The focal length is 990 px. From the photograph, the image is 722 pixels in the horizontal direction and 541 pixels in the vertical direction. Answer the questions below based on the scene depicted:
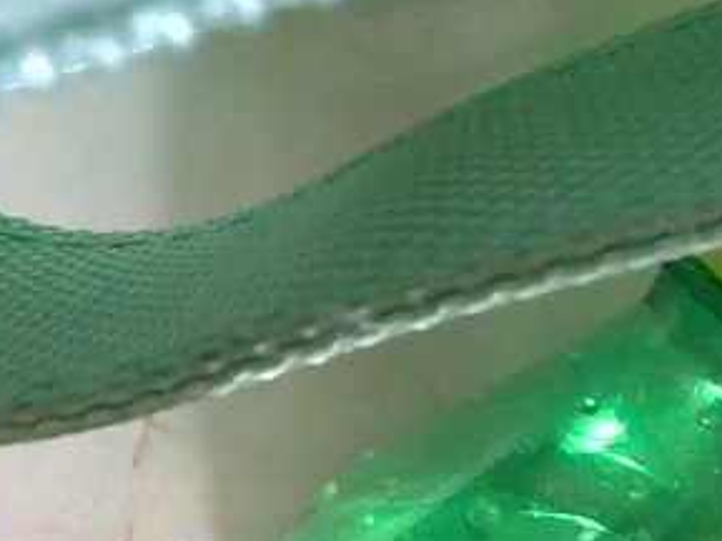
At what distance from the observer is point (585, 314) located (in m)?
0.107

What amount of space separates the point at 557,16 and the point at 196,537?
7.9 centimetres

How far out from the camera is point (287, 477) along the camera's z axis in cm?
12.4

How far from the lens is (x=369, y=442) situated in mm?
119

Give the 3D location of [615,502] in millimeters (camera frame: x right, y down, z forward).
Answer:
(18, 16, 68)

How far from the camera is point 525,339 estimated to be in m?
0.110

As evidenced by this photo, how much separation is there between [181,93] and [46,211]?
0.074 ft

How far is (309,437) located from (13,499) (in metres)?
0.042

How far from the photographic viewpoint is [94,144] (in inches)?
4.58

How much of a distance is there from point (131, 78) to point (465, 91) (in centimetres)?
3.7

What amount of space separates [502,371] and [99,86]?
55 mm

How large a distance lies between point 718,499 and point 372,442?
0.186 feet

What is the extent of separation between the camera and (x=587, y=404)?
7.3 centimetres

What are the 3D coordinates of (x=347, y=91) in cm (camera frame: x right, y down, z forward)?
(-0.1, -1.9, 10.6)

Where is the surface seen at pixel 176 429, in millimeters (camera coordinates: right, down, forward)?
(-22, 19, 126)

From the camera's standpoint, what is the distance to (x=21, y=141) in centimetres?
11.9

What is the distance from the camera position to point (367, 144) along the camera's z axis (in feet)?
0.352

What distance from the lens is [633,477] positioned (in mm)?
69
